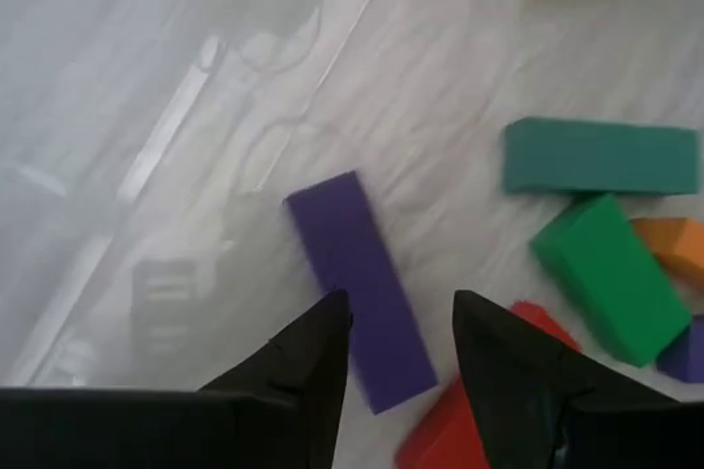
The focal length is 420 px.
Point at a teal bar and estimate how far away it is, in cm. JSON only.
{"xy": [601, 155], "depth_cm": 15.0}
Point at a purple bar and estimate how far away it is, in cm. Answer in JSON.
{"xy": [355, 266], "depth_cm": 13.8}
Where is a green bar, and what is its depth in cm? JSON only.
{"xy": [608, 272], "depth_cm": 15.0}
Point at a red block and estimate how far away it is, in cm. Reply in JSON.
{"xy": [445, 424], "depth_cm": 14.7}
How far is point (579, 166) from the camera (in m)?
0.149
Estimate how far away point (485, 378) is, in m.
0.083
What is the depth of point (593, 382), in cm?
6.0
